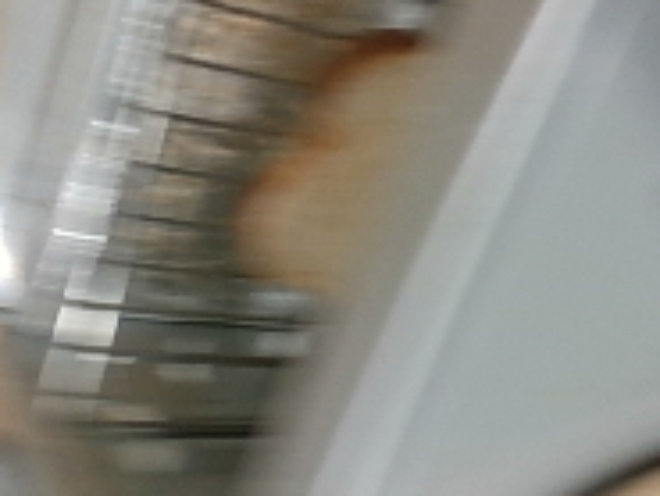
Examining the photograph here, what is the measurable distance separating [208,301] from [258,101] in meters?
0.091

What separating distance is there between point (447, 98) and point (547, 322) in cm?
5.8

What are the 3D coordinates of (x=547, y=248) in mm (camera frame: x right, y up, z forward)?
(46, 0, 226)

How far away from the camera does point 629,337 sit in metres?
0.253

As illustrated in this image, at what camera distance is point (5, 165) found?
0.383m

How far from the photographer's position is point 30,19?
353 millimetres

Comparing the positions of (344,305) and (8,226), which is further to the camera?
(8,226)

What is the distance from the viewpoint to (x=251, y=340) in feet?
1.481

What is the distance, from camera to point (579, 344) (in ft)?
0.816

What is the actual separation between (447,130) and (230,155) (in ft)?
0.650

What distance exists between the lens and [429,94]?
0.219 metres

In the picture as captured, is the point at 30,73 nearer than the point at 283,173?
No

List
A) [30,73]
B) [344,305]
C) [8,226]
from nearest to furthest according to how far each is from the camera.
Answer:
[344,305] < [30,73] < [8,226]

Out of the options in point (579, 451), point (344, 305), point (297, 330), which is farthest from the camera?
point (297, 330)

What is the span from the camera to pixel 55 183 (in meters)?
0.391

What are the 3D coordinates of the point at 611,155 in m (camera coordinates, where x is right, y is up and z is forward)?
(0.056, 0.019, 0.215)

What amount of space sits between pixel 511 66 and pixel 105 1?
18.6cm

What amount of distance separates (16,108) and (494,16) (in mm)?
214

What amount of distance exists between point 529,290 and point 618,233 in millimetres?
23

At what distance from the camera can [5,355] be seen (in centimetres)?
41.8

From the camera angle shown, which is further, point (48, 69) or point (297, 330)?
point (297, 330)

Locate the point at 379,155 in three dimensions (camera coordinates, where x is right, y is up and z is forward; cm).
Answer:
(1.5, 2.8, 32.8)

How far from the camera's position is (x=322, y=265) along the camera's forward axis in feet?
1.142
